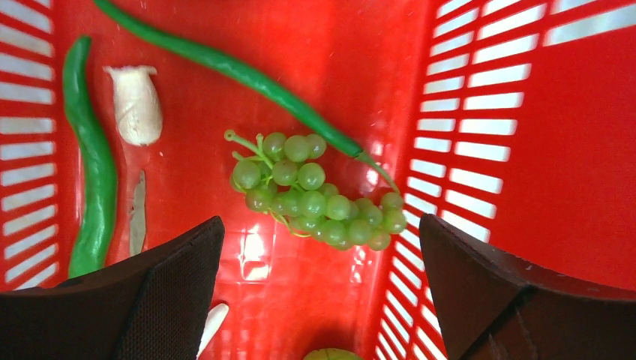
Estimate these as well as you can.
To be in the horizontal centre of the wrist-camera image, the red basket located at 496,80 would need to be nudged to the left.
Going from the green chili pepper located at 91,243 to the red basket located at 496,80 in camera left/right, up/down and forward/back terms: 26 cm right, 10 cm up and 3 cm back.
